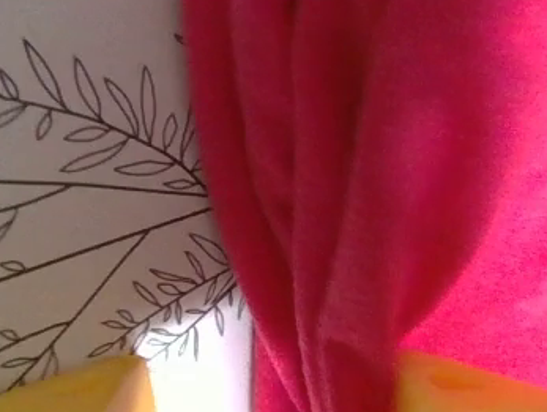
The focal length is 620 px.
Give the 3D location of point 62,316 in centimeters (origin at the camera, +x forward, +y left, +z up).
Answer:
(8.4, 2.9, -1.5)

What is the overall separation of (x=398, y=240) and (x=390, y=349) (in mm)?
16

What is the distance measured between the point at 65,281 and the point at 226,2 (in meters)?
0.04

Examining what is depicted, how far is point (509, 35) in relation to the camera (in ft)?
0.27

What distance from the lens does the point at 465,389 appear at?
8.0cm

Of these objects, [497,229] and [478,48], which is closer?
[478,48]

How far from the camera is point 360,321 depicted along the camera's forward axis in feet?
0.29

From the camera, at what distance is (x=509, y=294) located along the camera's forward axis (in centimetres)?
10.8

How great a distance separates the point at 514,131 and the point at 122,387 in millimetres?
63

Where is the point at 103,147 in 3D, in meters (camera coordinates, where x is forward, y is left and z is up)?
(0.081, 0.023, 0.008)

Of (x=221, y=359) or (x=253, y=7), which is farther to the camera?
(x=221, y=359)

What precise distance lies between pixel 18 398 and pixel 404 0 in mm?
70

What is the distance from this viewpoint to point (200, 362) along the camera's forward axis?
0.10 m

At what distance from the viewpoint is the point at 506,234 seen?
0.337 feet

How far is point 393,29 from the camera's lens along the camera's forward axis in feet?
0.26

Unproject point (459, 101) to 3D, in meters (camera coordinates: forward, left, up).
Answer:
(0.083, -0.025, 0.014)

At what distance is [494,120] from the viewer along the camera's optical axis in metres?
0.09

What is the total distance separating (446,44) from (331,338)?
0.04 meters

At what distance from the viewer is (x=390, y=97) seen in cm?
8.1
